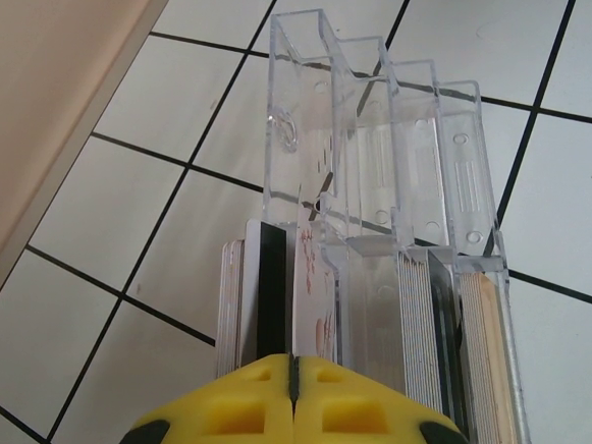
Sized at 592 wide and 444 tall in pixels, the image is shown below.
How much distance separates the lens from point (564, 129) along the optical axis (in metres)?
0.231

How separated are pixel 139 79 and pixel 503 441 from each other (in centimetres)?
33.3

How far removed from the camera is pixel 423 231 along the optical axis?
0.230m

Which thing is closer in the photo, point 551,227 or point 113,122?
point 551,227

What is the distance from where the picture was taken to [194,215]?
0.888 ft

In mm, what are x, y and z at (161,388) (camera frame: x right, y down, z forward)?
(-81, 100, 237)

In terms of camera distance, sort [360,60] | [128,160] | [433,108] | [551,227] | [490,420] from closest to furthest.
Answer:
[490,420], [551,227], [433,108], [360,60], [128,160]

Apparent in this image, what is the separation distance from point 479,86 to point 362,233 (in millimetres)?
119

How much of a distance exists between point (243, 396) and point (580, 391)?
0.192m

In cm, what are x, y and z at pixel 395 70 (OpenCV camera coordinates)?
(6.6, -10.0, 26.9)

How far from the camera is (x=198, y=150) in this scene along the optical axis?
0.289m

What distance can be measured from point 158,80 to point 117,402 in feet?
0.774

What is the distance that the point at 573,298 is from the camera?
0.202 m

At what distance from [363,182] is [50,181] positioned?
24.5cm

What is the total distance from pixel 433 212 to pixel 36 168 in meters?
0.304

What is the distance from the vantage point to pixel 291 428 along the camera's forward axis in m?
0.062

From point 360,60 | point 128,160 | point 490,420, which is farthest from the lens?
point 128,160

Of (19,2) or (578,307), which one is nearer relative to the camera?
(578,307)

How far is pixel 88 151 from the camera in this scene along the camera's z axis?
1.027ft

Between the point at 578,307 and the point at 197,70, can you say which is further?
the point at 197,70

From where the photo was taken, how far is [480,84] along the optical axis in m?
0.252

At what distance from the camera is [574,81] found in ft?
0.782

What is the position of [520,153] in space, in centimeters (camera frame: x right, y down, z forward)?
(12.8, -3.9, 23.2)
